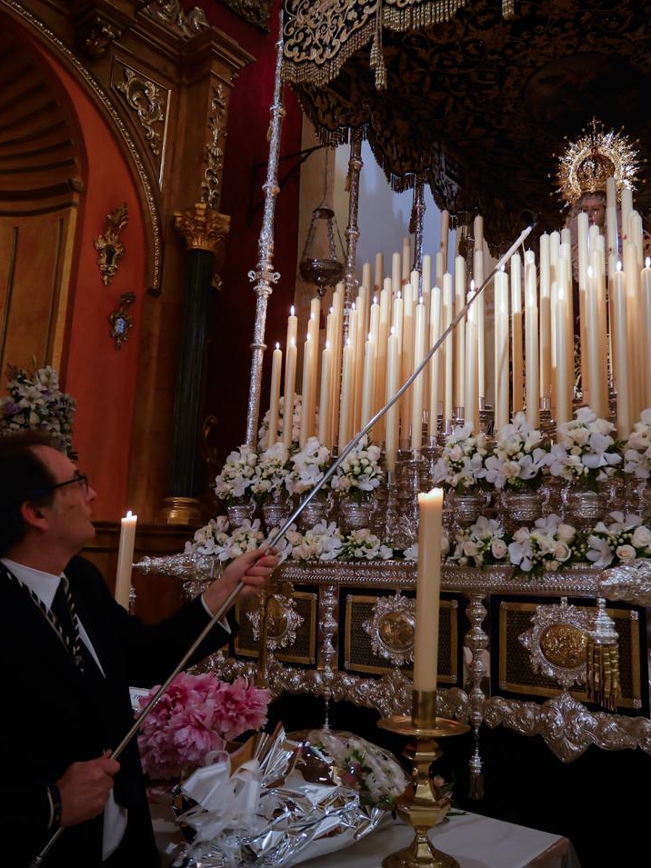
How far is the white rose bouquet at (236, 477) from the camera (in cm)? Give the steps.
Endpoints: (241, 445), (241, 499)
True size ≈ 24.9 cm
Size in pixels = 499 − 445 = 54 px
Focal length ≈ 710 px
Distance from the camera = focal length × true size / size in pixels = 710 × 24.9 / 54 = 327.4 cm
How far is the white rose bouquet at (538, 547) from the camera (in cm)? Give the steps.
Endpoints: (507, 548), (574, 548)
True size ≈ 20.1 cm
Size in pixels = 574 − 507 = 67 px
Distance from the camera = focal length × true size / size in pixels = 710 × 20.1 / 67 = 213.0 cm
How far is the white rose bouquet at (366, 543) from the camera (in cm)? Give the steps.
Endpoints: (339, 550), (394, 549)
True size ≈ 20.7 cm
Size in pixels = √((394 − 339)² + (550 − 549)²) = 55 px
Distance from the camera = focal length × true size / size in pixels = 710 × 20.7 / 55 = 267.2 cm
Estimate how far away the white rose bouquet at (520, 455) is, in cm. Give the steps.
Endpoints: (519, 412), (519, 489)
True size ≈ 25.4 cm
Size in pixels = 489 − 412 = 77 px
Distance from the camera = focal length × true size / size in pixels = 710 × 25.4 / 77 = 234.2 cm
